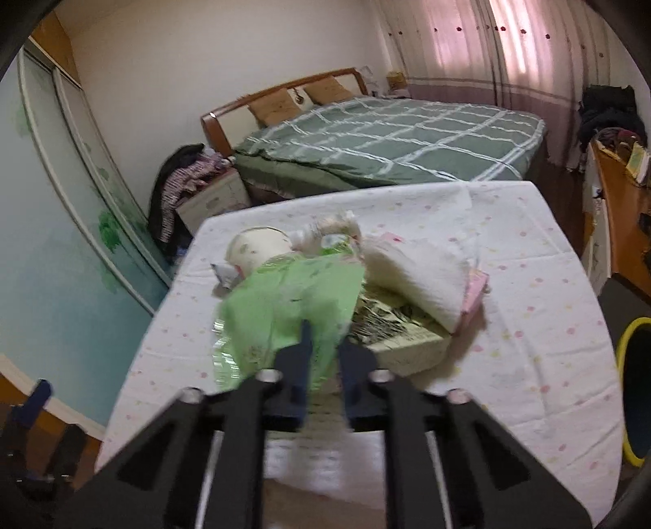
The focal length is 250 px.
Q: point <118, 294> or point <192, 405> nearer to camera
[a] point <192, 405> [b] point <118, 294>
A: a
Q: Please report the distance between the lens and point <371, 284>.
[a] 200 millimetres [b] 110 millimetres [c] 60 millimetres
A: a
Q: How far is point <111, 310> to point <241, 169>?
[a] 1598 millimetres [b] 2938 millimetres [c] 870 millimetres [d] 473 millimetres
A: a
